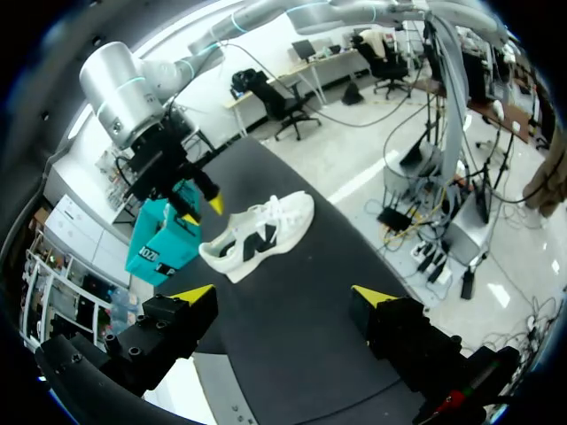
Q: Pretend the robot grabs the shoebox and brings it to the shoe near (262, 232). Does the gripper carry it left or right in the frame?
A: Right
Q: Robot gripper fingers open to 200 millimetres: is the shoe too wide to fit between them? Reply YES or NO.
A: NO
